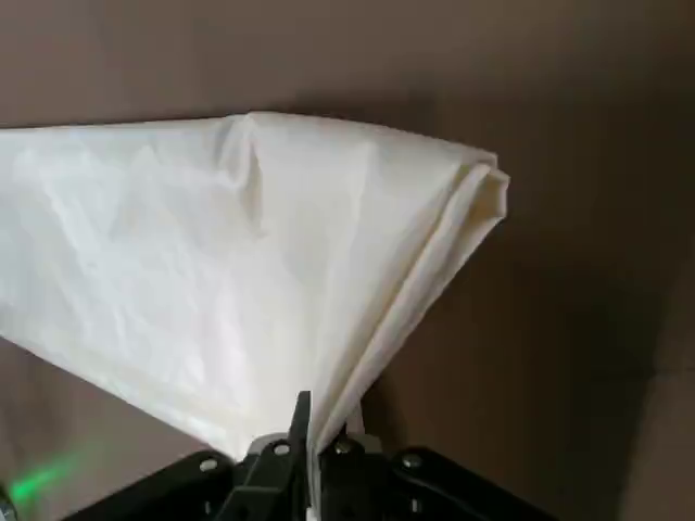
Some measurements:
[request] Estimate depth: pixel (494, 264).
[reply] Approximately 18.0 centimetres.
[request] distance from camera to pixel (49, 313)?
[reply] It's 40.6 centimetres away.
[request] What is the distance between the camera and pixel (585, 195)?
[reply] Close to 15.6 centimetres.
[request] pixel (302, 323) further than 50 centimetres from cam
[reply] No
